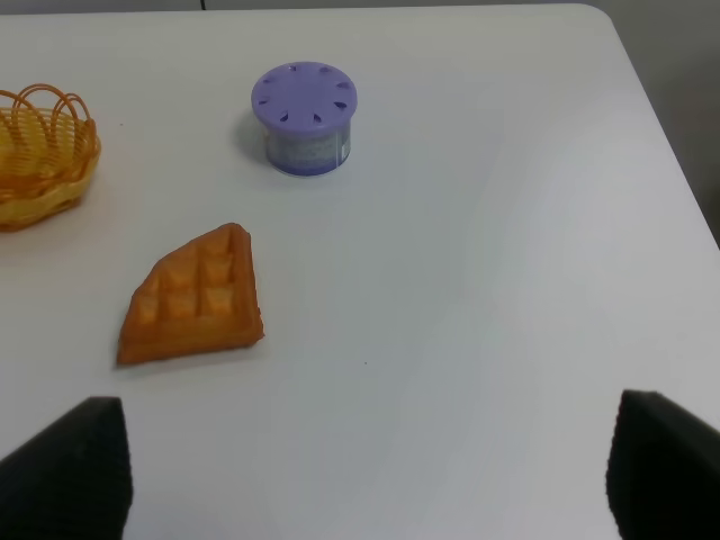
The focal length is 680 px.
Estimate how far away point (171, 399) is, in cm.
40.1
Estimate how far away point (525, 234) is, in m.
0.483
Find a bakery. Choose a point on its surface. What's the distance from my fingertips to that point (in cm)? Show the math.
Where the fingertips would meet: at (384, 448), depth ≈ 12.0 cm
Bakery: at (192, 298), depth ≈ 40.9 cm
Forward = object depth - fingertip depth = 40.9 - 12.0 = 28.9 cm
Right of the fingertips ≈ -10.4 cm
Down from the fingertips ≈ -1.6 cm
Straight-line distance = √(forward² + right² + down²) = √(28.9² + (-10.4)² + (-1.6)²) = 30.8 cm
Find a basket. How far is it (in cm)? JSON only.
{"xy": [39, 156], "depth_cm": 50.1}
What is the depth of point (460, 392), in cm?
40.6
